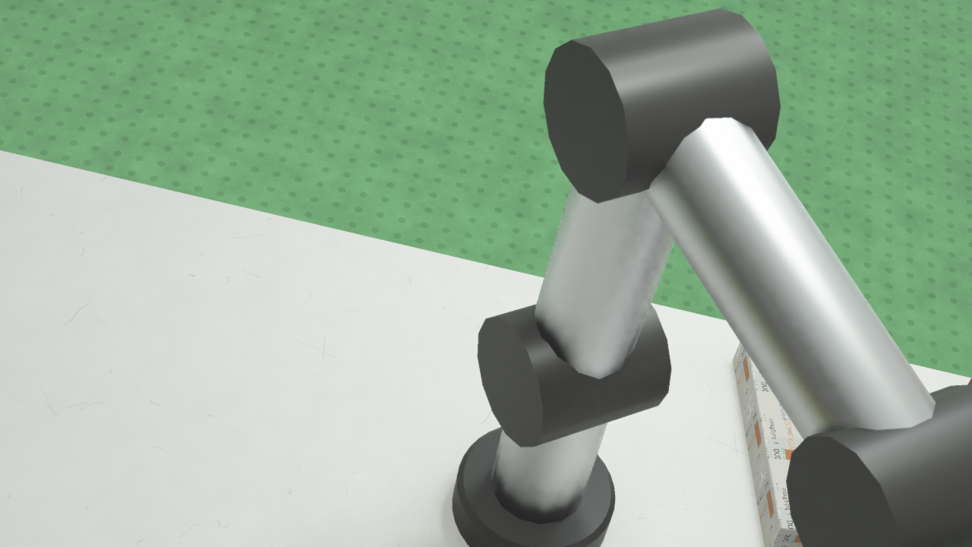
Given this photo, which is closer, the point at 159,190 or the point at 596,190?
the point at 596,190

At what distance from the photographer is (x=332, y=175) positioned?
8.149 feet

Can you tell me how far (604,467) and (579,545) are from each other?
6.9cm

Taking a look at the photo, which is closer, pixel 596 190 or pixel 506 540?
pixel 596 190

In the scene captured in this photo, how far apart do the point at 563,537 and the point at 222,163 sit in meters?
1.505

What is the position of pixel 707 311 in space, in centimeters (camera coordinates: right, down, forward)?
(33.9, 5.8, 240.2)

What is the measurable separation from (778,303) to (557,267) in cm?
17.5

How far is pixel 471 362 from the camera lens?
1.222 meters

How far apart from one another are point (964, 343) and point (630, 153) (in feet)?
5.855

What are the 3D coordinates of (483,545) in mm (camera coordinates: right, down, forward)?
(-2, 189, 1087)

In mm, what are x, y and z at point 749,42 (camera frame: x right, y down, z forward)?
(138, -121, 819)

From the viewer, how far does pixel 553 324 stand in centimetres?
94.8

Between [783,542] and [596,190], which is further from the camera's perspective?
[783,542]

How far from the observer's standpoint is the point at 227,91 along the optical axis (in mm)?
2583

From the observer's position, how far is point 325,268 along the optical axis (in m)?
1.267

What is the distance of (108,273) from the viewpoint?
4.033 ft

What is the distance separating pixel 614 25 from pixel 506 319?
1952 mm

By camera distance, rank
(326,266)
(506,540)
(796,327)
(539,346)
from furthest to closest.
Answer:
(326,266) > (506,540) > (539,346) > (796,327)

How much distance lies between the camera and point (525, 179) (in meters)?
2.542

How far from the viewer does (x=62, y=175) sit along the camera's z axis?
1.295m

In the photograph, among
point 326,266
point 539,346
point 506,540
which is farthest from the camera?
point 326,266

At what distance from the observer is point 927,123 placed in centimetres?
279.4

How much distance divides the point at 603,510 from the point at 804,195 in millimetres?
1606
